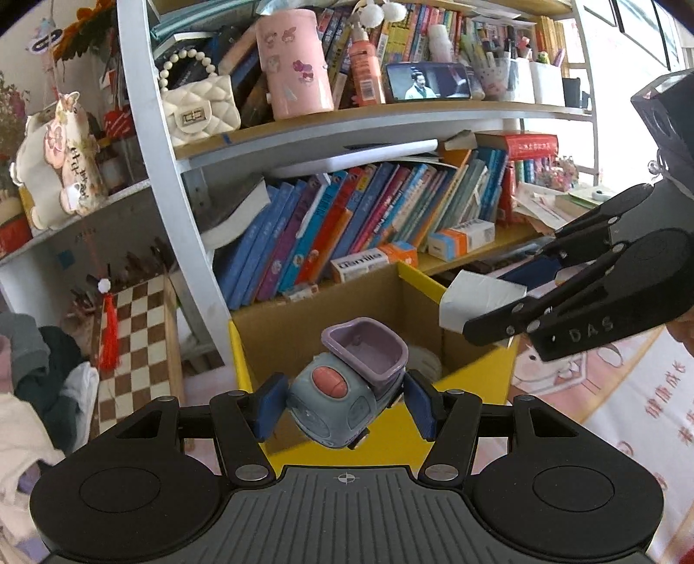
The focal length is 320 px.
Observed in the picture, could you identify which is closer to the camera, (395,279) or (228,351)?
(395,279)

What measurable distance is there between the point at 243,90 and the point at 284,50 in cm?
10.8

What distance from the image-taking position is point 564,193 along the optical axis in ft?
1.893

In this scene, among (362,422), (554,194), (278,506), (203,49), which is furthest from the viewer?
(554,194)

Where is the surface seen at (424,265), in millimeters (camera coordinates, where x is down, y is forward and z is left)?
(-61, 579, -139)

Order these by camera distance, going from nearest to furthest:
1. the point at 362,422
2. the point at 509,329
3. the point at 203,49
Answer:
1. the point at 362,422
2. the point at 509,329
3. the point at 203,49

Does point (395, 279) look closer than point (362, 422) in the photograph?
No

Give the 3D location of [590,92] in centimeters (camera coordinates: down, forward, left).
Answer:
(-51.3, 50.6, -60.0)

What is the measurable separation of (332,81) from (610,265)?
501mm

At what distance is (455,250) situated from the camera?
0.576 metres

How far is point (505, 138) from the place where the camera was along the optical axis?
62.2cm

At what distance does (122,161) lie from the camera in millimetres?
392

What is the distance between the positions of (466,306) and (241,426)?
15.3 centimetres

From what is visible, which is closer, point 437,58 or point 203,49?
point 203,49

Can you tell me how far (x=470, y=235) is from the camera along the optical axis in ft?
1.915

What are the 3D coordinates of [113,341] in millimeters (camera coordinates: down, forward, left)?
(61, 376, 340)

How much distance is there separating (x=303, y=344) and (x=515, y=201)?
549 millimetres

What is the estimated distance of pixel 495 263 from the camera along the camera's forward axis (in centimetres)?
64.1

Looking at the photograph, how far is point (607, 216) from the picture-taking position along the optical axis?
14.6 centimetres

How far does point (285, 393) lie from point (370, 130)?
26.24 inches

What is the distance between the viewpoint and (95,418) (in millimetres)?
312

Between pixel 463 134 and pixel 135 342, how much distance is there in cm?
76.7

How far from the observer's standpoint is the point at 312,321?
0.414 metres
